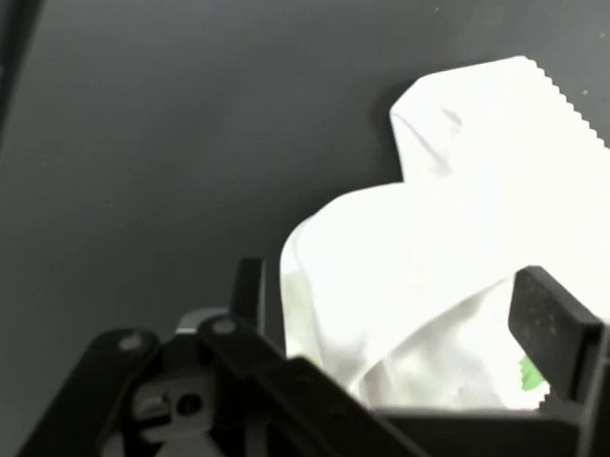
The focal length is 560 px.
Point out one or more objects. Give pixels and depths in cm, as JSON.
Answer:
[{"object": "cloth", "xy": [483, 151], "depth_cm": 16.5}]

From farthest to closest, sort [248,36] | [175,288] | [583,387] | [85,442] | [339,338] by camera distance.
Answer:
1. [175,288]
2. [248,36]
3. [339,338]
4. [583,387]
5. [85,442]

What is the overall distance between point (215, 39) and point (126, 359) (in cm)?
11.4

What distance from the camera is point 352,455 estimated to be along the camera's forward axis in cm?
7.6

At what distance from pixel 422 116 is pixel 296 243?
0.05 m

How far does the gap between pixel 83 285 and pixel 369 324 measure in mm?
106

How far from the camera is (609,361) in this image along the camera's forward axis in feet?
0.35

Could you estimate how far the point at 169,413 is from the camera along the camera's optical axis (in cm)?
11.4

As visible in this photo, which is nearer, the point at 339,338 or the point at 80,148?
the point at 339,338

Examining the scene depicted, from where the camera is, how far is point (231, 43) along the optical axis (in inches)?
7.06

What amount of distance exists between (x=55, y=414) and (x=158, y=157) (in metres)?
0.11

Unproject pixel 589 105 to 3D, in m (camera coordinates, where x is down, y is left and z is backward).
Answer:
(-0.040, -0.092, -0.184)

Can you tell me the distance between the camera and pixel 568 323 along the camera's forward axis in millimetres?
136

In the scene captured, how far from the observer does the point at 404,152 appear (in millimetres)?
176

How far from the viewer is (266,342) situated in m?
0.11

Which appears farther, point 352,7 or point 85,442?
point 352,7

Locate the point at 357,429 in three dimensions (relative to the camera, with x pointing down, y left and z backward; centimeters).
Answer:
(2.9, -0.8, -8.3)

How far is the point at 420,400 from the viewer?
168 mm
